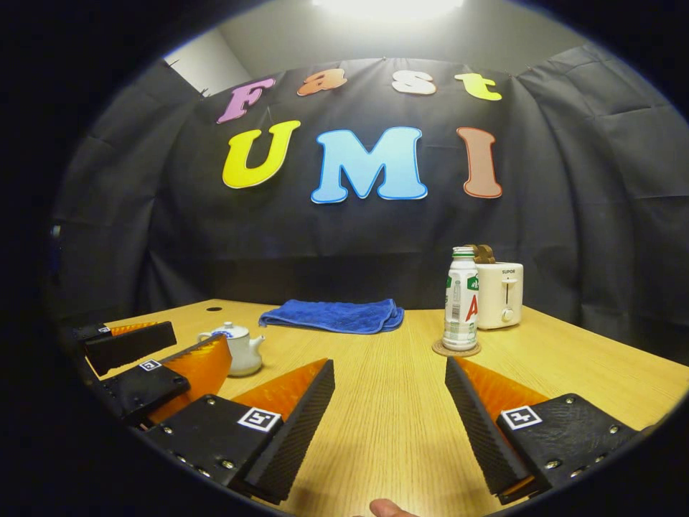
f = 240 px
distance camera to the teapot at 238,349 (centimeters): 27.5
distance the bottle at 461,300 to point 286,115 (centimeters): 94.0
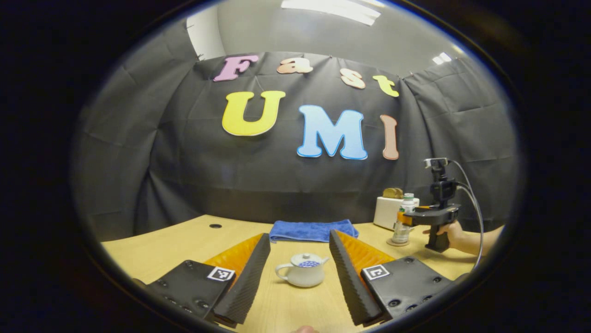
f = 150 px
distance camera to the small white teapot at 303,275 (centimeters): 21.8
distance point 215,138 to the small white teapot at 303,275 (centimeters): 75.7
